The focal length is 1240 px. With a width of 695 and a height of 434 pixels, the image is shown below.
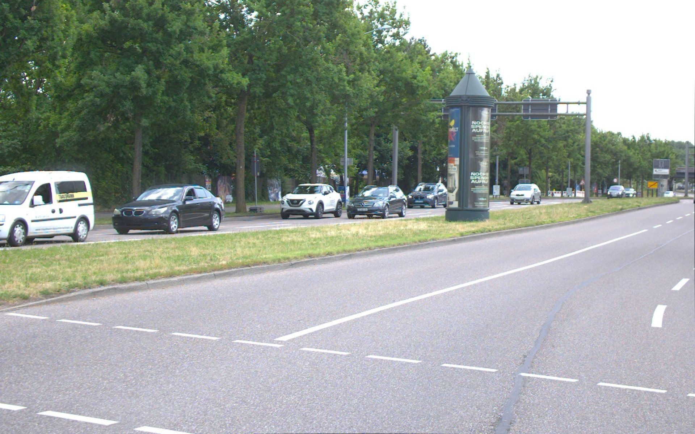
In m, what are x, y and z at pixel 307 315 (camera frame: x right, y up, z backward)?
(-0.42, -1.15, -13.85)

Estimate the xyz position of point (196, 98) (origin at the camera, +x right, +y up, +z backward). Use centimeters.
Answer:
(-566, 431, -4731)

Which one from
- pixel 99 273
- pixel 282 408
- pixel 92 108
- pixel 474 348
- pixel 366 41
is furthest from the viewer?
pixel 366 41

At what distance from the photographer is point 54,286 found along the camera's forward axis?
1434 centimetres

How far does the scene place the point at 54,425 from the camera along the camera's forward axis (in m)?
7.49

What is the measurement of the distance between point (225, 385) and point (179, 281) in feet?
25.2

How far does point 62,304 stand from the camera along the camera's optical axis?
13741 millimetres

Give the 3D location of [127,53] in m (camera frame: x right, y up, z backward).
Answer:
(-9.64, 7.00, -54.95)

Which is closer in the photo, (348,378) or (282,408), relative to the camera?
(282,408)

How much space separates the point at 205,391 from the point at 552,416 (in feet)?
8.04

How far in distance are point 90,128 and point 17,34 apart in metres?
9.16

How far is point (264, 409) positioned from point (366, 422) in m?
0.74

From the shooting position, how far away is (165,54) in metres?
46.8

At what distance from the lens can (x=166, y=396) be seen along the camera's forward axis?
28.2 ft

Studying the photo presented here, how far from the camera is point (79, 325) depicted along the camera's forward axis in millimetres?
12088

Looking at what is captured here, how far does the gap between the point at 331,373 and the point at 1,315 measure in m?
4.28

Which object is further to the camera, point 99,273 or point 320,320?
point 99,273

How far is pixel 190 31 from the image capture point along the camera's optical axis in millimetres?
45630

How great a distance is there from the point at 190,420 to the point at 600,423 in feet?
9.01

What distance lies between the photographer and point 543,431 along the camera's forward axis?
26.1 ft

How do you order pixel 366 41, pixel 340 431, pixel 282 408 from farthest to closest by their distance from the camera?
pixel 366 41 → pixel 282 408 → pixel 340 431

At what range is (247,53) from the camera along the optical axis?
53610mm

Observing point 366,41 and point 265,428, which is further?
point 366,41
